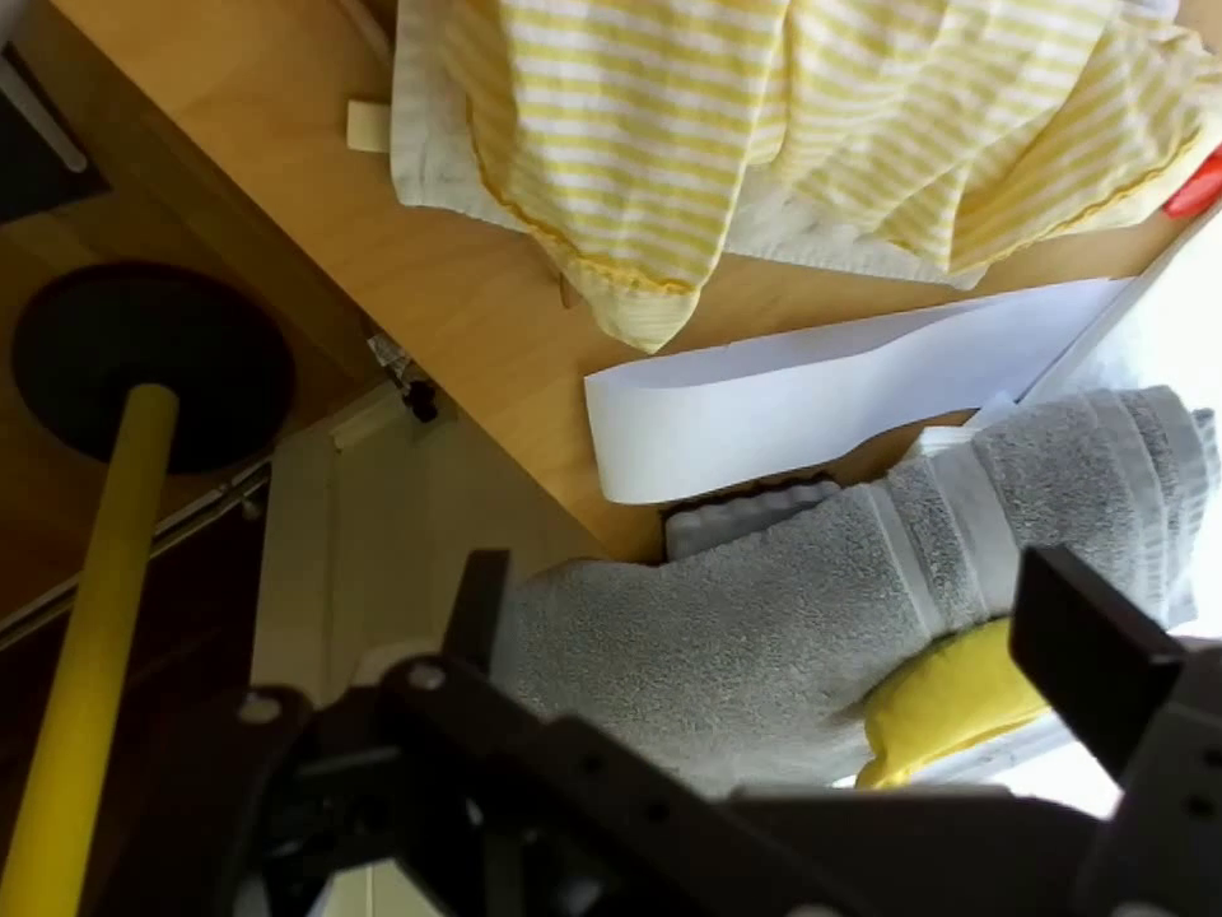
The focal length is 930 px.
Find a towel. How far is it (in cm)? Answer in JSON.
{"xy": [653, 126], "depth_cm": 28.0}
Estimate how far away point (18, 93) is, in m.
0.832
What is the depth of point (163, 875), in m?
0.084
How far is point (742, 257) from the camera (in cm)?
44.2
